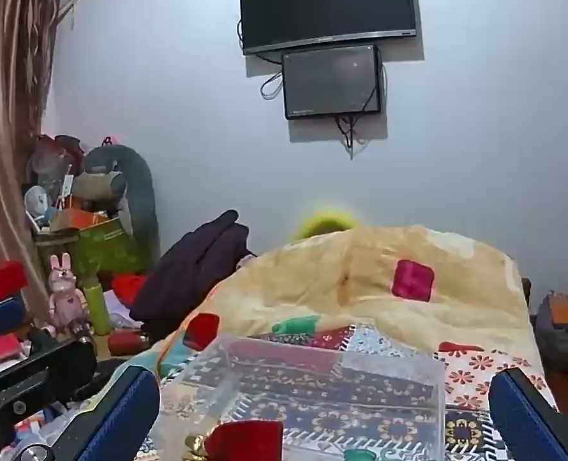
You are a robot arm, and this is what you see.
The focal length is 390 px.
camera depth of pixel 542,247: 56.1 inches
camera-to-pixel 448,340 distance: 25.4 inches
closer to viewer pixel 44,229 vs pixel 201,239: pixel 201,239
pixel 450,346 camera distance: 24.4 inches
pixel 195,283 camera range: 38.5 inches
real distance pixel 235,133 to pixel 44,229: 40.9 inches
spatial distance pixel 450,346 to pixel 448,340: 1.0 inches
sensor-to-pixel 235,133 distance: 69.3 inches
